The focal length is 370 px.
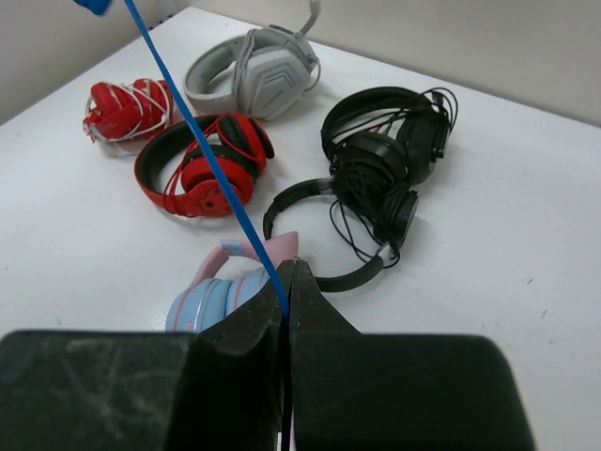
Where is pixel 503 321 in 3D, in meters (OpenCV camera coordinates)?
(0.200, 0.101, 0.374)

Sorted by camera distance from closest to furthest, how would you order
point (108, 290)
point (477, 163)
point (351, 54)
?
1. point (108, 290)
2. point (477, 163)
3. point (351, 54)

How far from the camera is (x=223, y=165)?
414 millimetres

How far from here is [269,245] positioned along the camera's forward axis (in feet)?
1.259

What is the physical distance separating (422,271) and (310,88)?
32.5cm

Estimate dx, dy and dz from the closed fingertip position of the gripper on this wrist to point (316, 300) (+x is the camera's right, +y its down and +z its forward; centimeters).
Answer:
(0.8, 0.2, -4.9)

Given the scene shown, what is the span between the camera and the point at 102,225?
47.8 centimetres

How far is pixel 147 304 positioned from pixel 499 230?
41.6 centimetres

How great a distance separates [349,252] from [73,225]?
36.2cm

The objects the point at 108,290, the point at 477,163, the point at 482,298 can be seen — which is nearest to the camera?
the point at 482,298

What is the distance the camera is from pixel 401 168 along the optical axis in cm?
42.5

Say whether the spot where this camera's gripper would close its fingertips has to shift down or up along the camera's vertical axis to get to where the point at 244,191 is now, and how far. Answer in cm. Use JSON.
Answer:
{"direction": "up", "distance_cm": 5.7}

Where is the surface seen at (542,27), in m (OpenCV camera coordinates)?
(0.305, -0.255, 0.475)

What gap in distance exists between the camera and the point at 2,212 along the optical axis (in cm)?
50.3

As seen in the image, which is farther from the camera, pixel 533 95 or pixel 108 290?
pixel 533 95

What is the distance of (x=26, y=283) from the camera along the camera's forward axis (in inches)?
17.18

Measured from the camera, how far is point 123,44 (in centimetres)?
79.3

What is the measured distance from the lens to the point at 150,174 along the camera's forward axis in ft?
1.623

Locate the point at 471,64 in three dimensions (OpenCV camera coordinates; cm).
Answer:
(25.2, -24.5, 56.5)

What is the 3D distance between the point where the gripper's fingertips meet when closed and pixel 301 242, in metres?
0.295

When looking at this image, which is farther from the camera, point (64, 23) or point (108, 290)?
point (64, 23)

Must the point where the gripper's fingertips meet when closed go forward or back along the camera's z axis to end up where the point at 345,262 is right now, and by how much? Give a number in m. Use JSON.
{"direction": "forward", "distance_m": 0.276}

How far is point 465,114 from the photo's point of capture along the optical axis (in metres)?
0.556

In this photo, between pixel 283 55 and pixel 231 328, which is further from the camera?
pixel 283 55

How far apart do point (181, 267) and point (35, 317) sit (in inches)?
6.64

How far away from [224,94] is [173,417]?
539mm

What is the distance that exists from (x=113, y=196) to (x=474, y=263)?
0.474 metres
